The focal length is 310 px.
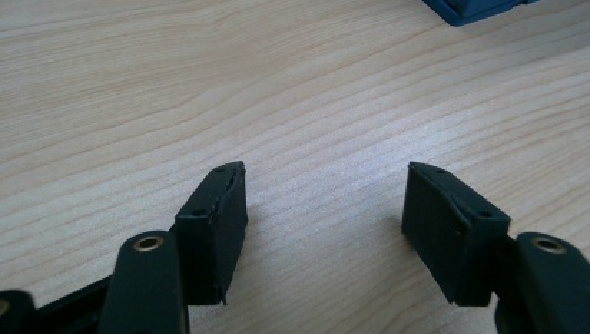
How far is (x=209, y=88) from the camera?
0.465 ft

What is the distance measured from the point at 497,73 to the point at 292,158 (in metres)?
0.11

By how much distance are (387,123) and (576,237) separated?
0.249ft

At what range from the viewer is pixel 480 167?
0.12 metres

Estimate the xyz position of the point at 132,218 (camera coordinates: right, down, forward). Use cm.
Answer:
(-5.8, 1.8, 11.0)

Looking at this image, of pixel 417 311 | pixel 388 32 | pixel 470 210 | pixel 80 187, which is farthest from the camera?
pixel 388 32

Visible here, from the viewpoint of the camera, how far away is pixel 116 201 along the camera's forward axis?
0.11 metres

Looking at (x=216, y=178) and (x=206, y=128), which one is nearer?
(x=216, y=178)

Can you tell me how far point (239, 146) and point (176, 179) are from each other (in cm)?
2.7

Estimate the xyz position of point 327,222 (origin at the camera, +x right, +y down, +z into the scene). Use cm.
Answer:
(1.1, 2.0, 10.9)

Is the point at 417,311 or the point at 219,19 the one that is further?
the point at 219,19

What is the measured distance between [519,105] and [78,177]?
0.18 meters

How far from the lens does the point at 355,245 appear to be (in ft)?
0.34

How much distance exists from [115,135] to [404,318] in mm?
128

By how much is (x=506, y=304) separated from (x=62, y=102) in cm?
17.4

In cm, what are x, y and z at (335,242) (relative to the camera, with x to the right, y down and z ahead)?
(1.4, 2.6, 10.5)

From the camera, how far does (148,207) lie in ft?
0.37

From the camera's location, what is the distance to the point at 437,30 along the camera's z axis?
161 mm

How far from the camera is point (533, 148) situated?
124mm

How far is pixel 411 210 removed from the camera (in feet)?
0.29

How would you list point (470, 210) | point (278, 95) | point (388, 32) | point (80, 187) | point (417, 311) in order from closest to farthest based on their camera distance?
point (470, 210)
point (417, 311)
point (80, 187)
point (278, 95)
point (388, 32)

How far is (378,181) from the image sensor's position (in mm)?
117

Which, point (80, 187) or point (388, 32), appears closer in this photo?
point (80, 187)
